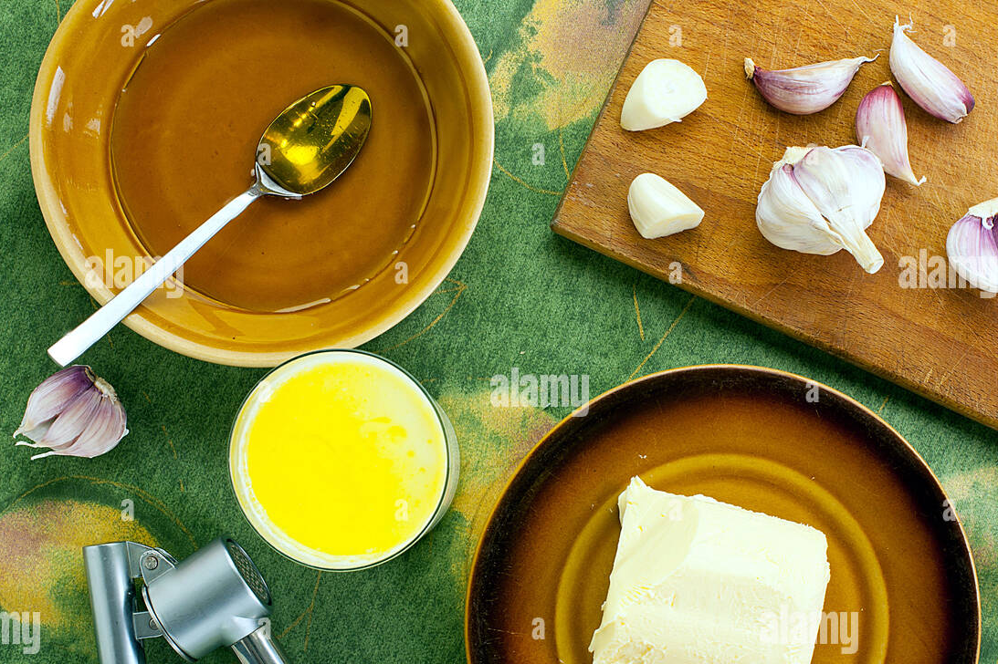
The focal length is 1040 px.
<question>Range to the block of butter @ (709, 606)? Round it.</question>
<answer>roughly 0.37 metres</answer>
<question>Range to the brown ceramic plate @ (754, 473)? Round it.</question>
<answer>roughly 0.40 metres</answer>
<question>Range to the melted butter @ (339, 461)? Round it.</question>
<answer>roughly 0.37 metres</answer>
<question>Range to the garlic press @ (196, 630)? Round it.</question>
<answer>roughly 0.38 metres</answer>
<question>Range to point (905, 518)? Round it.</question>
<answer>roughly 0.40 metres</answer>
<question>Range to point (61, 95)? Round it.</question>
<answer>roughly 0.35 metres</answer>
